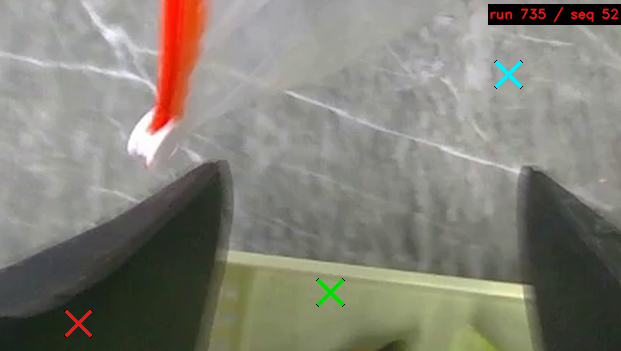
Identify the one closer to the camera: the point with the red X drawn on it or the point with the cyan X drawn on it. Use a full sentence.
Of the point with the red X drawn on it and the point with the cyan X drawn on it, the one in front from the camera's view is the point with the red X drawn on it.
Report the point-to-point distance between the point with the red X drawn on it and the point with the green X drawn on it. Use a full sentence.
The actual distance between the point with the red X drawn on it and the point with the green X drawn on it is close to 333 millimetres.
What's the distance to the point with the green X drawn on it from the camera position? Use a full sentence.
The camera's distance to the point with the green X drawn on it comes out to 415 millimetres.
